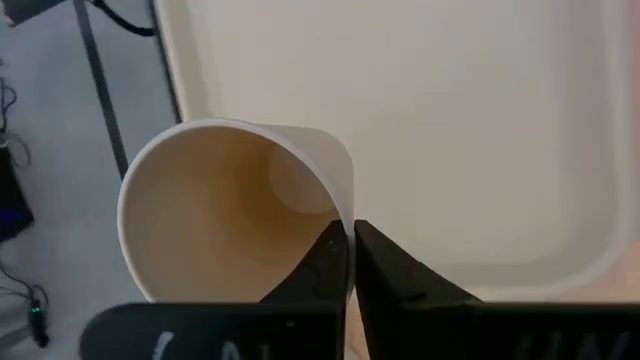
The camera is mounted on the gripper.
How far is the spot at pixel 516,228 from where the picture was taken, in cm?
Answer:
I'd estimate 26.0 cm.
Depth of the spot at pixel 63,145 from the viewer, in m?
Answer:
It's roughly 1.800 m from the lens.
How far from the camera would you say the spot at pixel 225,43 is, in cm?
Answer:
32.5 cm.
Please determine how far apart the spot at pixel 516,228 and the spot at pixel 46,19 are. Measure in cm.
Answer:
I'd say 232.1 cm.
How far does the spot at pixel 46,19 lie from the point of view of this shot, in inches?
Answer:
About 66.2 in.
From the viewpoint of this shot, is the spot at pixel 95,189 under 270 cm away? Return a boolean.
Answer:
true
